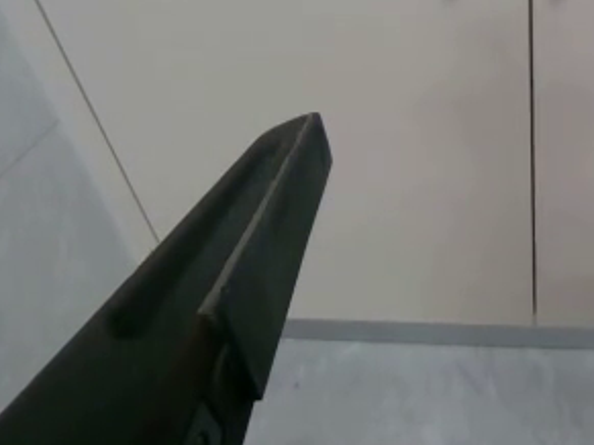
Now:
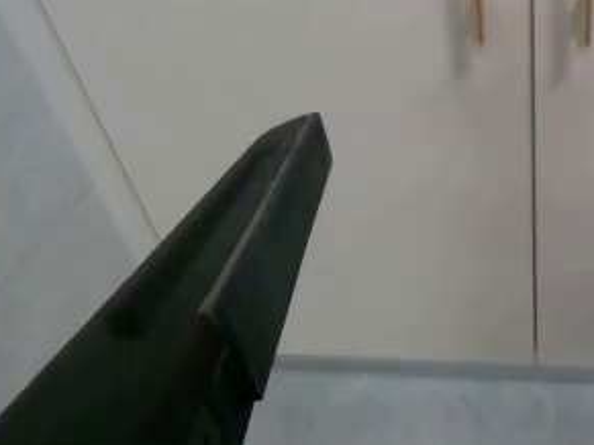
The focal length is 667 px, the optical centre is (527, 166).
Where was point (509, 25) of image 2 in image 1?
out of view
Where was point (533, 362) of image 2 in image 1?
[533, 324]
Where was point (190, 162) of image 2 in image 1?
[163, 95]
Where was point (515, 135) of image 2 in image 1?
[512, 61]
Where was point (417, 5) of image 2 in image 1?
out of view
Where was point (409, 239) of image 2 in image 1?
[399, 183]
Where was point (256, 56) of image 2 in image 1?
out of view
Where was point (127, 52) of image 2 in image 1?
out of view
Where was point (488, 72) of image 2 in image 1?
out of view
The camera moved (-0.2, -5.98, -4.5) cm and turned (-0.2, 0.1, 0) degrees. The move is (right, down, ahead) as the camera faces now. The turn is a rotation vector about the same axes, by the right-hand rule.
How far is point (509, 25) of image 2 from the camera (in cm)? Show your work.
Match in image 1: out of view, so can't triangulate
Estimated depth ≈ 52.1 cm
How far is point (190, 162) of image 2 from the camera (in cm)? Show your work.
Match in image 1: (163, 95)
Lens distortion: small
Without the rotation = (163, 95) rotated by (0.2, -0.1, 0) degrees = (161, 93)
Parallax in y = 93 − 162 = -69 px
Pixels from centre = 93 − 166 = -73 px
Depth = (focal length × move down − pixels from centre × move ahead) ÷ parallax = (667 × (-5.98) − (-73) × (-4.5)) ÷ (-69) = (-3988.66 − 328.5) ÷ (-69) = -4317.16 ÷ (-69) = 62.6 cm
